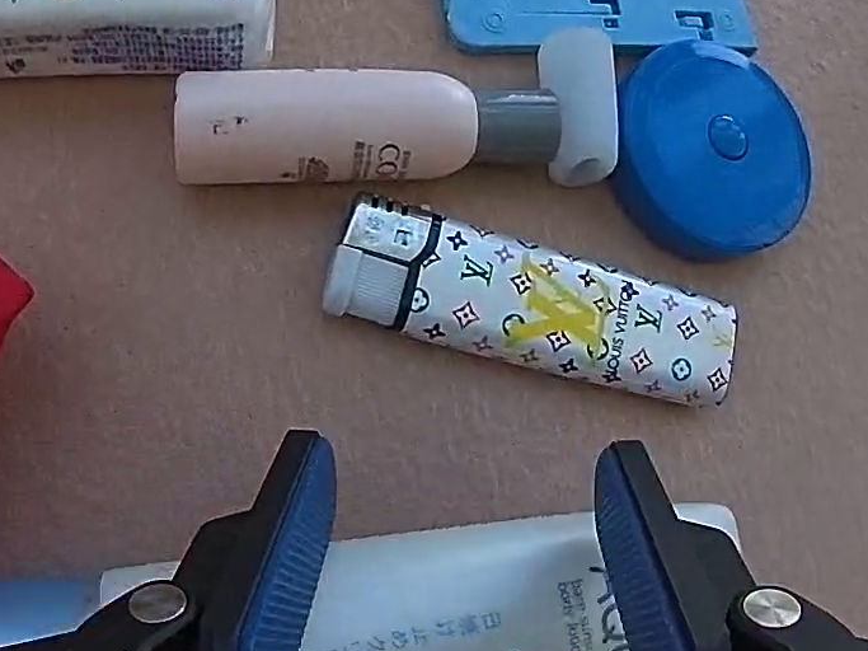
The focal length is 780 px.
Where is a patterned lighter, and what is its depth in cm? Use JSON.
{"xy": [421, 274], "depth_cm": 13.8}
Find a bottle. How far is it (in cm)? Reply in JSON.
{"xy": [238, 125], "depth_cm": 12.7}
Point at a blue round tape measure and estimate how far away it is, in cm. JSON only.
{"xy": [711, 177], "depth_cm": 15.8}
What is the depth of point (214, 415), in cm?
13.3
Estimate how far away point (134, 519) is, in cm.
12.4
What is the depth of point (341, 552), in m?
0.114
